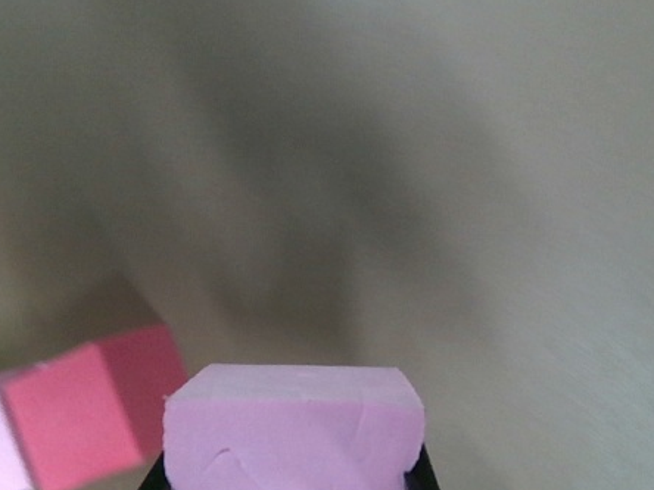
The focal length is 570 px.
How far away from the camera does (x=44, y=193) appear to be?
13.40 inches

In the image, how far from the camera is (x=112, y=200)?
32.8cm

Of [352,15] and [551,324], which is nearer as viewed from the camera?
[551,324]

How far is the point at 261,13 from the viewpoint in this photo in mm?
303

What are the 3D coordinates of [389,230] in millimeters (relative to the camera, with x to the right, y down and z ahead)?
(31, -7, 286)

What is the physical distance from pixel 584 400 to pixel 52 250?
301 millimetres

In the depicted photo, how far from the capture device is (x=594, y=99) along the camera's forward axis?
0.26 m

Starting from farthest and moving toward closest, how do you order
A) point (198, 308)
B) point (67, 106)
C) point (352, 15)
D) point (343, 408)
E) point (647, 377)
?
point (67, 106) > point (198, 308) > point (352, 15) > point (647, 377) > point (343, 408)

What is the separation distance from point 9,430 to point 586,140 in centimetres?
30.6

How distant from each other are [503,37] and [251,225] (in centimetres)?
15.6

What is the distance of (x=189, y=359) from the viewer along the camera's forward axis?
0.32m

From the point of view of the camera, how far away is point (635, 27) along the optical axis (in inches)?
10.04

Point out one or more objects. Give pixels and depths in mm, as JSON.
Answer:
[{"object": "pink block", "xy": [293, 473], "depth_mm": 129}]

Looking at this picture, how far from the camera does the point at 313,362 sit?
29.7 centimetres

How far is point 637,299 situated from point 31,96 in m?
0.35

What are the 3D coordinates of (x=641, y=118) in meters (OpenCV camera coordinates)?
(0.142, -0.057, 0.254)

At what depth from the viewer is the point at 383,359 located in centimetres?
28.7

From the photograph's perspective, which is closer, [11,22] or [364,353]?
[364,353]
